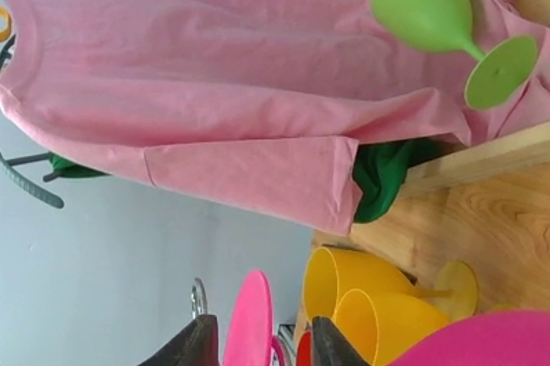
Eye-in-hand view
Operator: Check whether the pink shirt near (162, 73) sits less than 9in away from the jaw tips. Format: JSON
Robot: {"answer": false}
